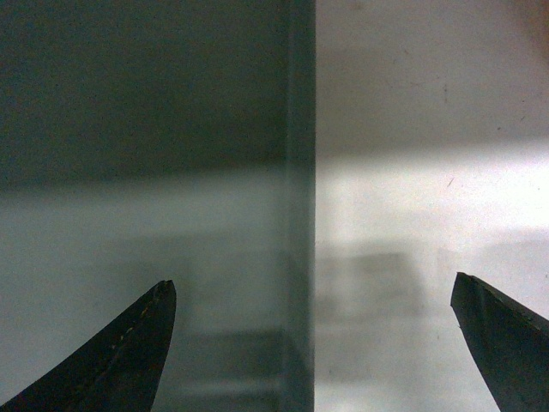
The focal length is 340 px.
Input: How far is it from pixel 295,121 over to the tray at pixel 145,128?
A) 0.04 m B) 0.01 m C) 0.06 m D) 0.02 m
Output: C)
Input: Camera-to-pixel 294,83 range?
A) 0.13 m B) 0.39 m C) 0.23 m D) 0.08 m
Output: A)
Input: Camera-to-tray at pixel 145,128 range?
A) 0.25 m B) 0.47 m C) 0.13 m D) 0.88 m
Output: C)
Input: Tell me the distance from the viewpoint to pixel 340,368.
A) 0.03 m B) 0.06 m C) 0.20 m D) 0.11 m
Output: D)
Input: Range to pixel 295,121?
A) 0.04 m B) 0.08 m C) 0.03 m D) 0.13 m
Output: D)
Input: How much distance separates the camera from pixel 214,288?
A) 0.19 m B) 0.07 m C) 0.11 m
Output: C)
